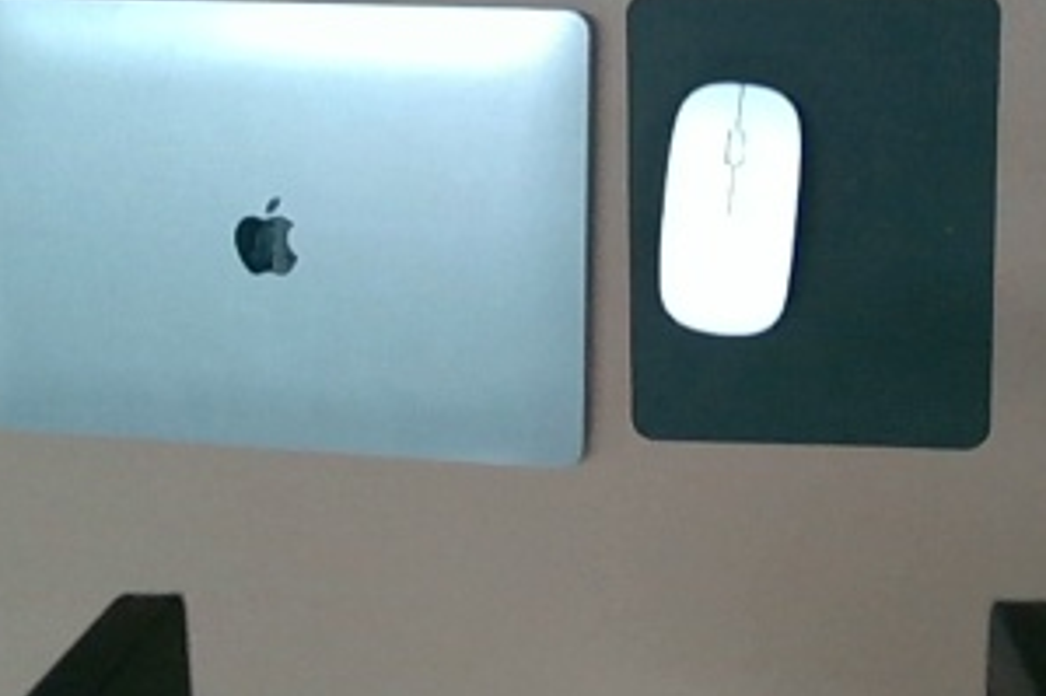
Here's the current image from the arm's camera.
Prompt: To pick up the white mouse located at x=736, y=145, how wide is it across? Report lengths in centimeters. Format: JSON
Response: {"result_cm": 5.7}

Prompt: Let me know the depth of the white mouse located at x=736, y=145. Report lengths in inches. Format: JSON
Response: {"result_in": 23.6}

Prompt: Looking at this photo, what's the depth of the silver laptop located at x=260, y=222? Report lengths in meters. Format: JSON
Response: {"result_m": 0.633}

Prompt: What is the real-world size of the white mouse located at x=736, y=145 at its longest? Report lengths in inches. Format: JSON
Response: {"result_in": 4.4}

